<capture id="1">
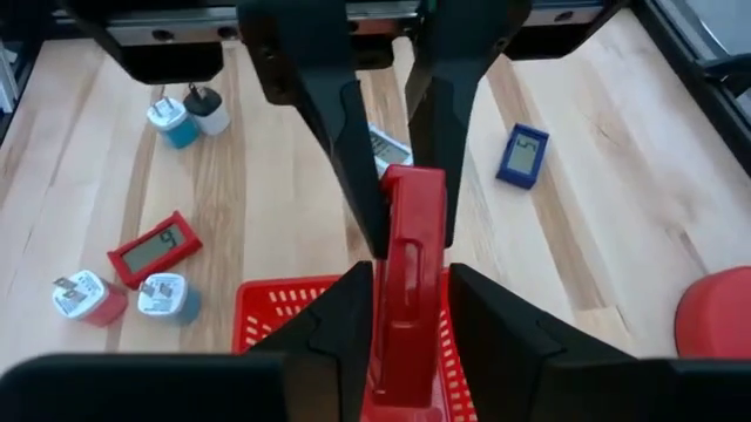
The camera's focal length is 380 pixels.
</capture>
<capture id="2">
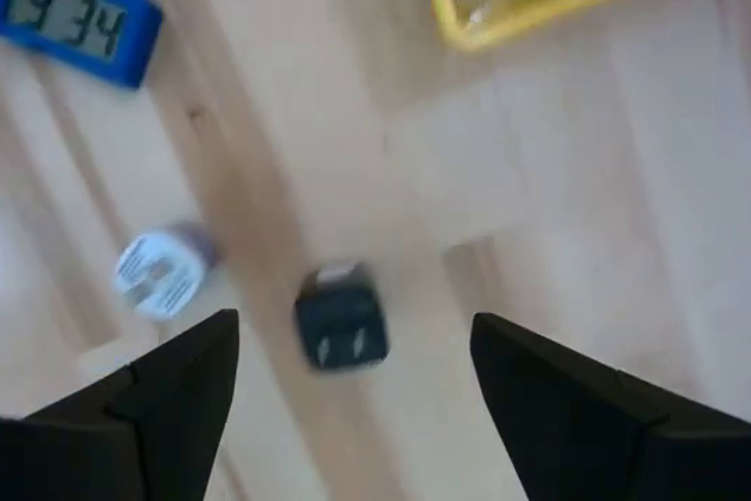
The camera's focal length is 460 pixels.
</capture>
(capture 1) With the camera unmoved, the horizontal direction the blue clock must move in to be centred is left.
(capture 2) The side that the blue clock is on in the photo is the left.
